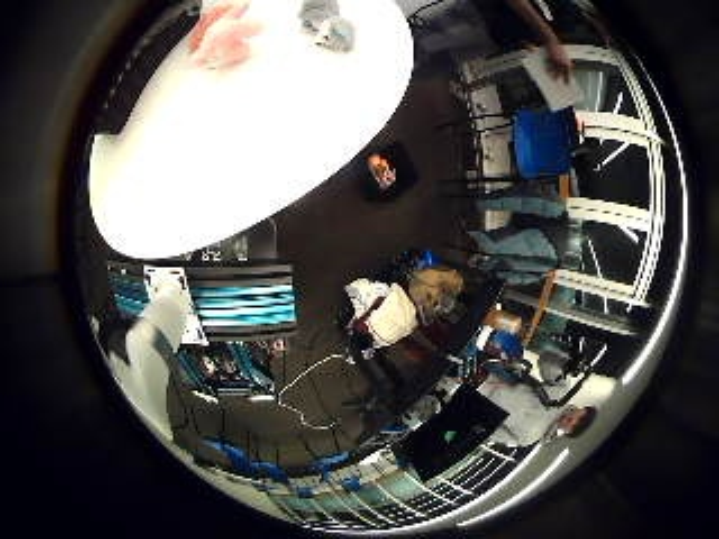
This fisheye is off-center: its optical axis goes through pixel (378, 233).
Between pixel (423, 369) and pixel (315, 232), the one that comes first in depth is pixel (423, 369).
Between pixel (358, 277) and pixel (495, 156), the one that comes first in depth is pixel (358, 277).
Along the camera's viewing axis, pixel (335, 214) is 40.9 in out.
